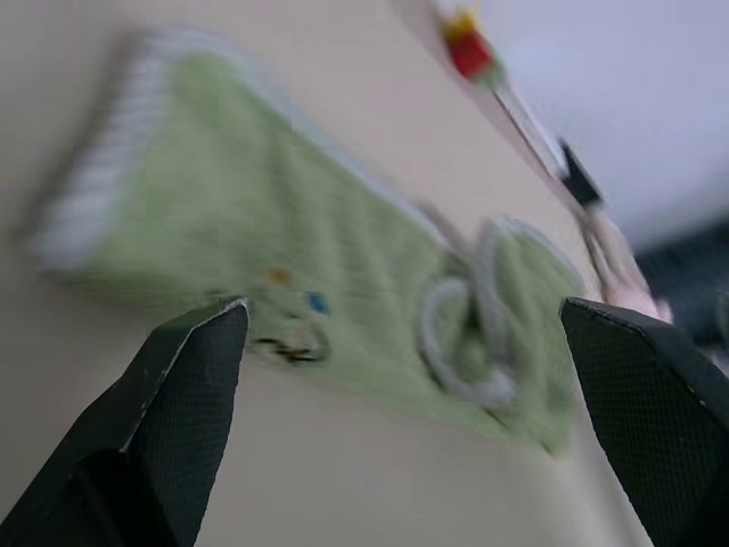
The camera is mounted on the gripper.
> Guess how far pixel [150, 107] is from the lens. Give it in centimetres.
Approximately 14.7 centimetres.
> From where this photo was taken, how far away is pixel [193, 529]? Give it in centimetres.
It's roughly 7.0 centimetres from the lens.
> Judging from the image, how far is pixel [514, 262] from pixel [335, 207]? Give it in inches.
Looks like 4.7 inches.
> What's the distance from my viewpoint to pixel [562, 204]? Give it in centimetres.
It's about 75.3 centimetres away.
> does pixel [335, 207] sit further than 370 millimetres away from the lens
No.
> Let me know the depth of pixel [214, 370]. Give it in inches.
3.2 inches.
